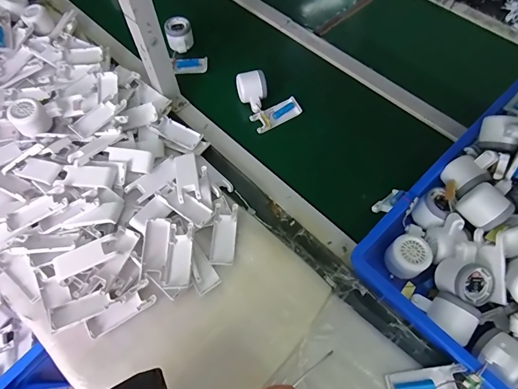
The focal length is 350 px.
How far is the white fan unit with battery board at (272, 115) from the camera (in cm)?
72.2
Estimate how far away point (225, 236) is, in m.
0.572
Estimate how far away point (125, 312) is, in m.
0.525
